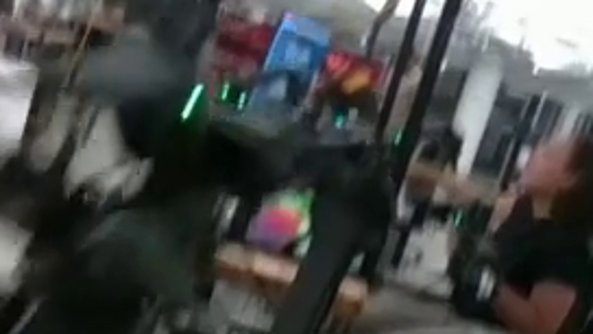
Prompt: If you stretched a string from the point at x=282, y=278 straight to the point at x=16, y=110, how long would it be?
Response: about 396 centimetres

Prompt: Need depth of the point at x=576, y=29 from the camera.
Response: about 446 centimetres

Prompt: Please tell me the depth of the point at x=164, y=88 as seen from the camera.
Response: about 41 centimetres

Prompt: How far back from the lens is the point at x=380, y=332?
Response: about 170 centimetres

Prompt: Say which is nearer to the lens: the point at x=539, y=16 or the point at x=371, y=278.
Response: the point at x=371, y=278

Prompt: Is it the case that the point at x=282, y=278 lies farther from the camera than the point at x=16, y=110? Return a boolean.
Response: false

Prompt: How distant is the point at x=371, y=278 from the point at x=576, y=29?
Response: about 323 centimetres

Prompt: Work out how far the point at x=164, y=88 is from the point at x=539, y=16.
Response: about 448 centimetres

